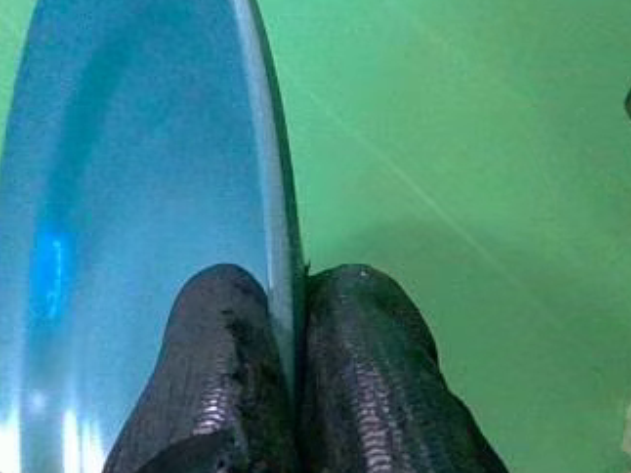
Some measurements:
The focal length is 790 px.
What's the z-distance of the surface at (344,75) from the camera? The distance from the camera to the surface at (344,75) is 44.3 cm.
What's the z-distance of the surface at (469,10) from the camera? The distance from the camera to the surface at (469,10) is 42.6 cm.
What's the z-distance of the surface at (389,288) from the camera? The distance from the camera to the surface at (389,288) is 8.5 cm.
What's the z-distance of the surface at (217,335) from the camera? The distance from the camera to the surface at (217,335) is 7.3 cm.
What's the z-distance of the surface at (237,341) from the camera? The distance from the camera to the surface at (237,341) is 7.2 cm.
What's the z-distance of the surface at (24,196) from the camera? The distance from the camera to the surface at (24,196) is 24.3 cm.
